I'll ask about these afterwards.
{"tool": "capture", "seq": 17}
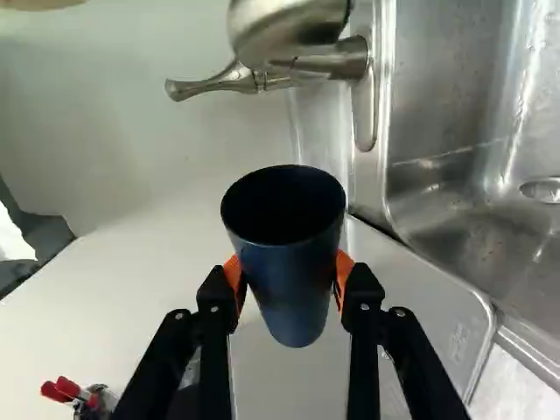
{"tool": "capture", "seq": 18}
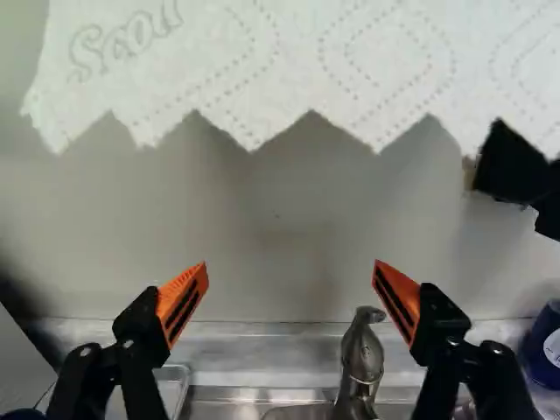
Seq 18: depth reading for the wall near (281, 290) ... 34 cm.
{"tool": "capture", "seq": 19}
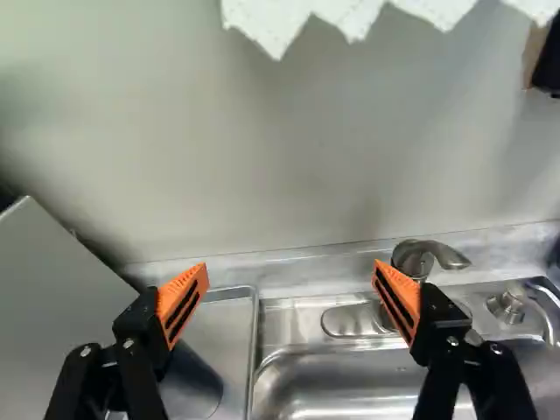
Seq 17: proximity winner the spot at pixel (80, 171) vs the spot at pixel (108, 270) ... The spot at pixel (80, 171).
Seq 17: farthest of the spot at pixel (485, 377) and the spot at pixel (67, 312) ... The spot at pixel (67, 312).
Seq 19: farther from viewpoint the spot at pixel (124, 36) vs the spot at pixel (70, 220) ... The spot at pixel (70, 220).
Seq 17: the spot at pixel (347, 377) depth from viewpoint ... 34 cm.
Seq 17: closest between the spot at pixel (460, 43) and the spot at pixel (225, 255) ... The spot at pixel (460, 43).
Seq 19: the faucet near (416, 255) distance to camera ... 25 cm.
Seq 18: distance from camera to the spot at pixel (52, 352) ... 36 cm.
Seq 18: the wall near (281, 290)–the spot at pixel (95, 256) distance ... 29 cm.
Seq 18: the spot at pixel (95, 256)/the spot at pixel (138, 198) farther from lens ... The spot at pixel (95, 256).
